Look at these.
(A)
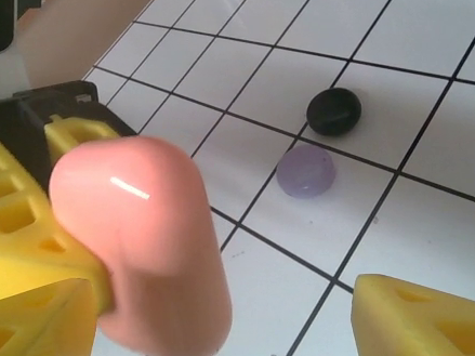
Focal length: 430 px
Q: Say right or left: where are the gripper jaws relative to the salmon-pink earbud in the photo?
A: right
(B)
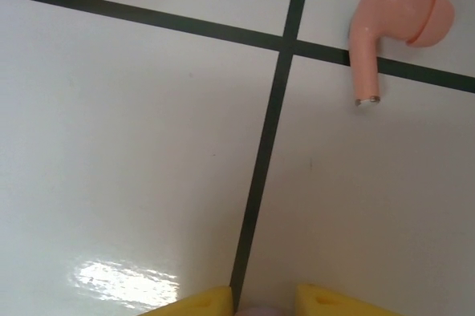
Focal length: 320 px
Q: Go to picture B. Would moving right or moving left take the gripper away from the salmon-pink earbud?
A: left
